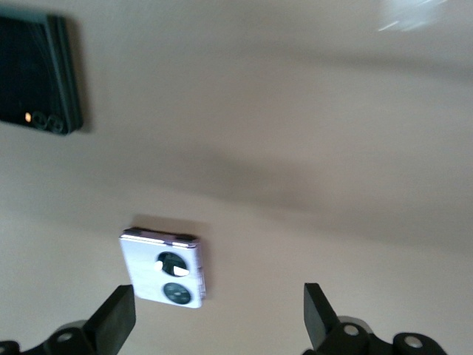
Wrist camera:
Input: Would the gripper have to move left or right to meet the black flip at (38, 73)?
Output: Left.
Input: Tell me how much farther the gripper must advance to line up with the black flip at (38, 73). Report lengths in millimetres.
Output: 48 millimeters.
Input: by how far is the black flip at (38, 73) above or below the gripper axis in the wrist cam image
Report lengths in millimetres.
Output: Up 134 millimeters.
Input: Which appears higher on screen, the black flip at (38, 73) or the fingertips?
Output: The black flip at (38, 73).
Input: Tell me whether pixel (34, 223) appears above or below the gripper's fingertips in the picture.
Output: Above.
